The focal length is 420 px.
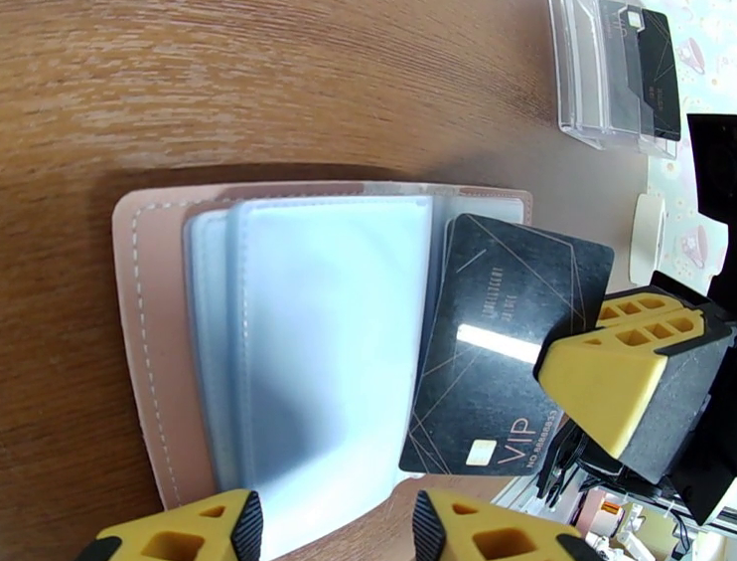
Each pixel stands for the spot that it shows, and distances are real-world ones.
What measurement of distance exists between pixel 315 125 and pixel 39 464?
0.095 meters

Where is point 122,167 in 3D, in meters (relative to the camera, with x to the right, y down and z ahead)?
(-0.043, -0.020, 0.062)

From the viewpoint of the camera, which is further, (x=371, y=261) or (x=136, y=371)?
(x=371, y=261)

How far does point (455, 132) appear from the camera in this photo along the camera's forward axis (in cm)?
12.6

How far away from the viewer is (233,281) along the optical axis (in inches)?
2.91

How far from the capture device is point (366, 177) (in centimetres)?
10.3

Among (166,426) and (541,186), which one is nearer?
(166,426)

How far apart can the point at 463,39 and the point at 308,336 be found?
0.362 feet

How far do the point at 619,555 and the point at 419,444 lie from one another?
89.3cm

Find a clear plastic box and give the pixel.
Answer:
(611,71)

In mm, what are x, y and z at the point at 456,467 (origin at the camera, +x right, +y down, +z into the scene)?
(30, 61, 126)

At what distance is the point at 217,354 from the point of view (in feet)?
0.248

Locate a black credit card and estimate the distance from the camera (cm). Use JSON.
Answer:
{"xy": [508, 350], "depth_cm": 11.6}

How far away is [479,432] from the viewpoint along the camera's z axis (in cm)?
12.3

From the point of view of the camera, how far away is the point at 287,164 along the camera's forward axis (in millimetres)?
87

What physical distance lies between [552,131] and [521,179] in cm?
4.6

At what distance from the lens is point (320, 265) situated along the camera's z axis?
8.5 centimetres

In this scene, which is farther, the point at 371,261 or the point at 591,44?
the point at 591,44

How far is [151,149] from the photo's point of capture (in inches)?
2.56
